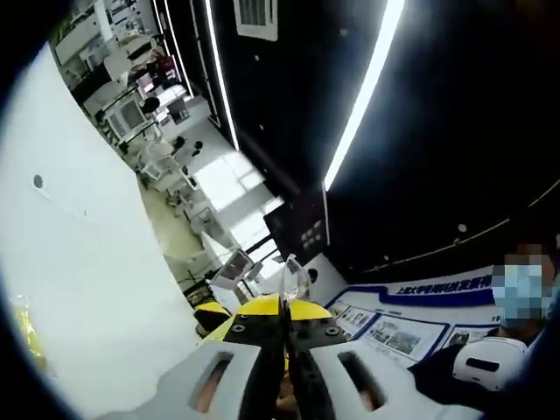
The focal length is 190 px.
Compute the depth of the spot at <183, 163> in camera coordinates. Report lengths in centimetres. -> 316.5 centimetres, roughly.
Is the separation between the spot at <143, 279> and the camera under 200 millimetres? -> no
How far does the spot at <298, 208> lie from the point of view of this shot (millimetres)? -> The spot at <298, 208> sits about 878 millimetres away.
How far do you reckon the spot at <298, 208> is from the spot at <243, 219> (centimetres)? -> Just about 427.6 centimetres.
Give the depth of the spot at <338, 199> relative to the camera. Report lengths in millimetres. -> That's 3205 millimetres.
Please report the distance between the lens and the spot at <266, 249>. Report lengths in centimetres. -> Roughly 471.4 centimetres from the viewpoint.
